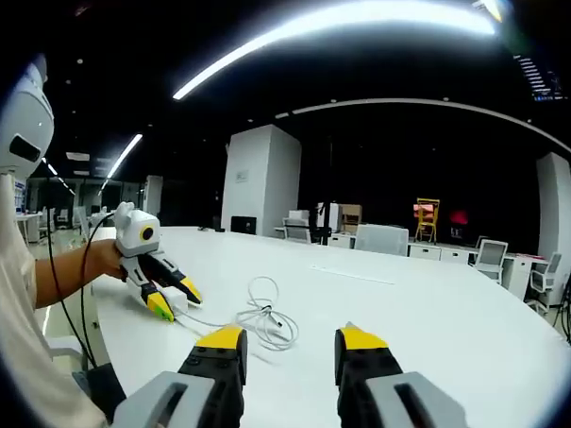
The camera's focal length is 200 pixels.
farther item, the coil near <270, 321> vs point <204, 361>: the coil near <270, 321>
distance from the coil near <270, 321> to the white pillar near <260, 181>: 112.0 in
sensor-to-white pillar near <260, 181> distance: 118.5 in
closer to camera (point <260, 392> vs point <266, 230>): point <260, 392>
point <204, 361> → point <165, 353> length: 6.2 in
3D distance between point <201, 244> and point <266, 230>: 85.2 in
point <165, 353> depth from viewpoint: 5.8 in
